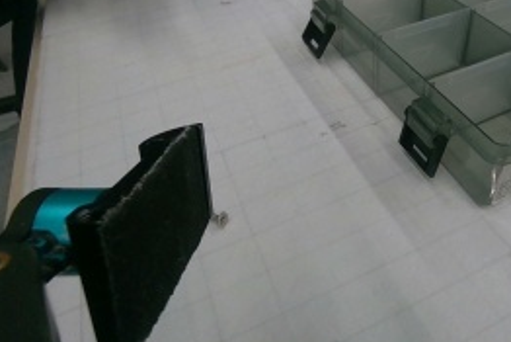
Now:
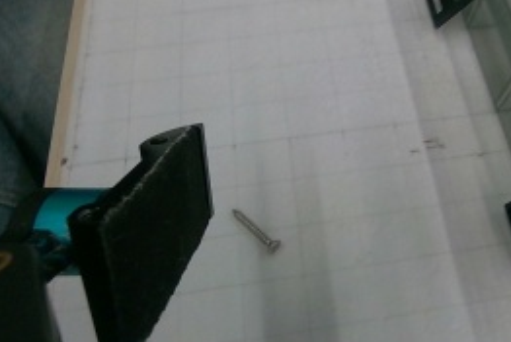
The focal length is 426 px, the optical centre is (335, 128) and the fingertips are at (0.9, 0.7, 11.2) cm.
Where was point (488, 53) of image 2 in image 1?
[362, 66]
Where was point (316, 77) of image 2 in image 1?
[235, 110]
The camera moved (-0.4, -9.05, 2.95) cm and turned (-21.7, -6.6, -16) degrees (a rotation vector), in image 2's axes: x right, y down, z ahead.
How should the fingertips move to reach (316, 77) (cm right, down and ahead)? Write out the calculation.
Same point in image 1: (235, 110)
Lens distortion: small
With the camera's turn undone = (235, 110) rotated by (21.7, 6.6, 16) degrees = (311, -82)
Parallax in y = -82 - 77 = -159 px
Pixels from centre = -82 - 128 = -210 px
Depth = (focal length · move down - pixels from centre · move ahead) / parallax = (426 · (-9.05) - (-210) · 2.95) / (-159) = (-3855.3 - (-619.5)) / (-159) = -3235.8 / (-159) = 20.4 cm
Right of the camera = (x - centre x) · depth / focal length = (316 - 335) · 20.4 / 426 = -0.9 cm
Down from the camera = (y - centre y) · depth / focal length = (77 - 128) · 20.4 / 426 = -2.4 cm
Offset = (right, down, depth) - fingertips = (-0.9, -2.4, 20.4) - (0.9, 0.7, 11.2) = (-1.8, -3.1, 9.2) cm
Between the fingers? no
